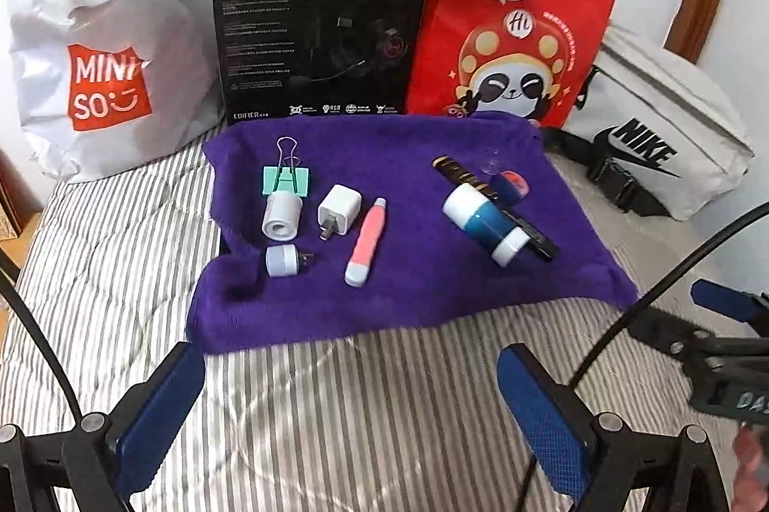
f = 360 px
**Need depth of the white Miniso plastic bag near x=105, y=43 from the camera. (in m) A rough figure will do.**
Its depth is about 0.20 m.

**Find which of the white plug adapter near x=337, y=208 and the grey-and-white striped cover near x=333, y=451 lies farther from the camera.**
The white plug adapter is the farther one.

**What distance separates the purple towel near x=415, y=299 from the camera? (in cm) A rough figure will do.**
23 cm.

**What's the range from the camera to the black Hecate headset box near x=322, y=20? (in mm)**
About 300 mm from the camera.

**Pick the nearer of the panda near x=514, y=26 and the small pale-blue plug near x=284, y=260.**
Going with the small pale-blue plug.

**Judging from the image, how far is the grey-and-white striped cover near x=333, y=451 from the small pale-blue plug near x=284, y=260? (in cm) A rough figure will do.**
Roughly 14 cm.

